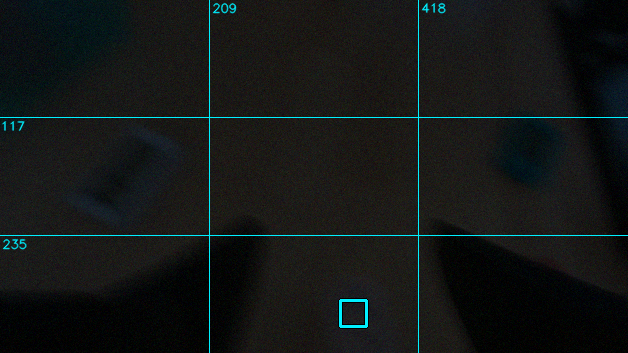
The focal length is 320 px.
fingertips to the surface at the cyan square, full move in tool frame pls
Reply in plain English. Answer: 0.7 cm right, 5.4 cm down and 2.1 cm forward.
